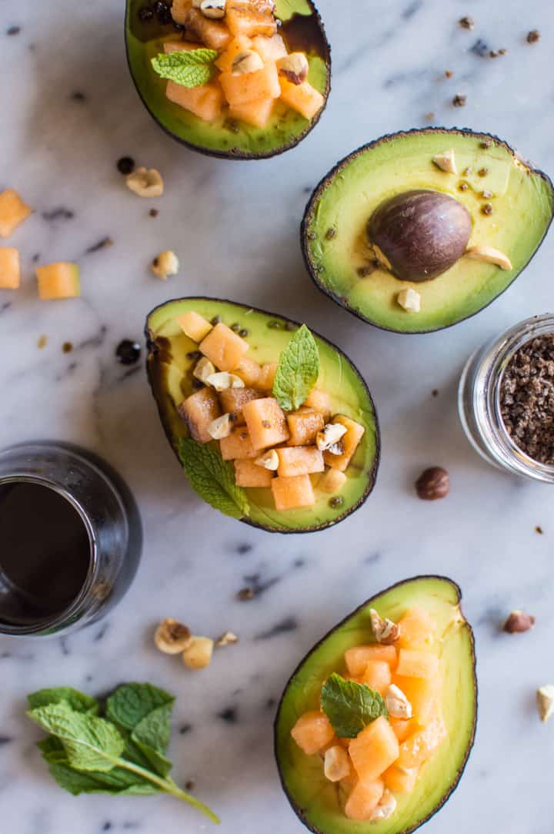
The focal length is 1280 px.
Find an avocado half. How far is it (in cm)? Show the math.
Location: (262, 351)
Endpoints: (156, 308), (369, 491)
Size in the image = sqrt((369 - 156)^2 + (491 - 308)^2) = 281 px
True size ≈ 10.0 cm
Distance = focal length * true size / size in the image = 1280 * 10.0 / 281 = 45.6 cm
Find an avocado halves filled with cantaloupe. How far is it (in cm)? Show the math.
Location: (261, 414)
Endpoints: (157, 308), (355, 508)
Size in the image = sqrt((355 - 157)^2 + (508 - 308)^2) = 281 px
True size ≈ 10.0 cm
Distance = focal length * true size / size in the image = 1280 * 10.0 / 281 = 45.6 cm
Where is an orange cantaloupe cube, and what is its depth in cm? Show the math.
Location: (374, 750)
Endpoints: (362, 781), (385, 718)
Size in the image = sqrt((385 - 362)^2 + (781 - 718)^2) = 67 px
True size ≈ 2.3 cm
Distance = focal length * true size / size in the image = 1280 * 2.3 / 67 = 43.9 cm
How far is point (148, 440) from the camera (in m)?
0.51
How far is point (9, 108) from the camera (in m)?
0.50
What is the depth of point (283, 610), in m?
0.51
